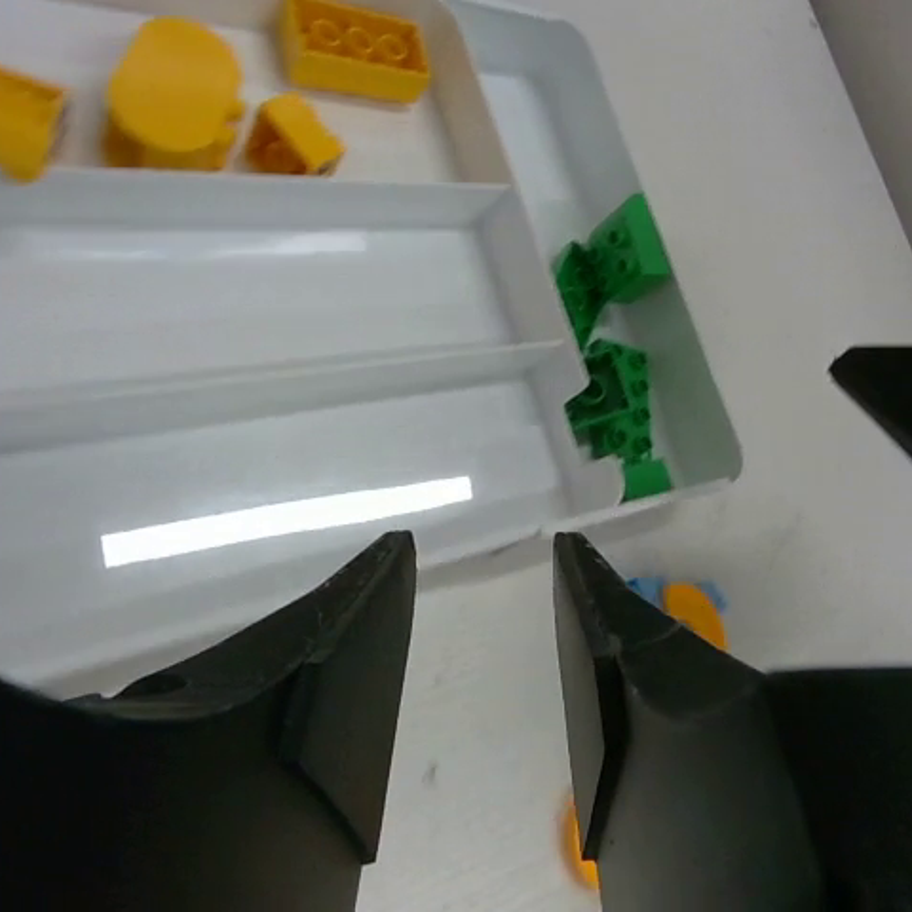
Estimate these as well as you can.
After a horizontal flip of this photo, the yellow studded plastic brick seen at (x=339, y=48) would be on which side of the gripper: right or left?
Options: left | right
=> right
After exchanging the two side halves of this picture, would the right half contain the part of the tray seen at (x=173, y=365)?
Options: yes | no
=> yes
